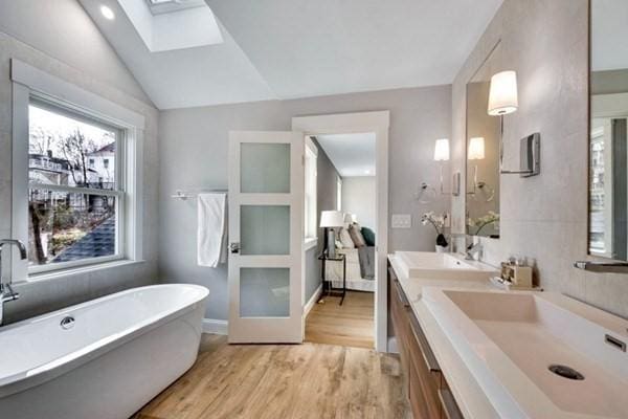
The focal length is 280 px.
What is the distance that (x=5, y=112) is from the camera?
1722mm

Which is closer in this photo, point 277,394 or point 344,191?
point 277,394

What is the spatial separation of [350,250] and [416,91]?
2550 millimetres

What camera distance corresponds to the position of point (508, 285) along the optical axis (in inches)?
47.6

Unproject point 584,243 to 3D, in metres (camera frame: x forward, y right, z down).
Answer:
(0.94, 0.92, 0.12)

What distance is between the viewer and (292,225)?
261cm

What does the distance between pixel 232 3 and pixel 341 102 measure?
1196mm

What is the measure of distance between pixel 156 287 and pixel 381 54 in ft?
8.72

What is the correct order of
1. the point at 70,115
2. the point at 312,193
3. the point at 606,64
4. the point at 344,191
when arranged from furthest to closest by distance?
the point at 344,191 → the point at 312,193 → the point at 70,115 → the point at 606,64

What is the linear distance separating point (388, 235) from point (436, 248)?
1.33ft

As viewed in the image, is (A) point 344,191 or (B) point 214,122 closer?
(B) point 214,122

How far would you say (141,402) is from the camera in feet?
5.55

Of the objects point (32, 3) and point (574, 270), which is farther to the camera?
point (32, 3)

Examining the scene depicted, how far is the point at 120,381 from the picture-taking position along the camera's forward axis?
1524mm

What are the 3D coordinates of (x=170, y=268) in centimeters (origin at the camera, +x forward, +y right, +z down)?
(296, -154, 63)

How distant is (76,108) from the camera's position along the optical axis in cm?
220

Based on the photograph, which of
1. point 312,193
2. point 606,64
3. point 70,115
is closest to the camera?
point 606,64

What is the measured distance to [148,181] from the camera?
2844mm

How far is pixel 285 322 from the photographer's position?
2578mm

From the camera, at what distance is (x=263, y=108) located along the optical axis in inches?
109

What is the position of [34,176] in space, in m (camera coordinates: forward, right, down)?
(1.97, -1.99, -0.23)

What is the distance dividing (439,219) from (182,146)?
103 inches

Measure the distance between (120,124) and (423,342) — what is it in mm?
2985
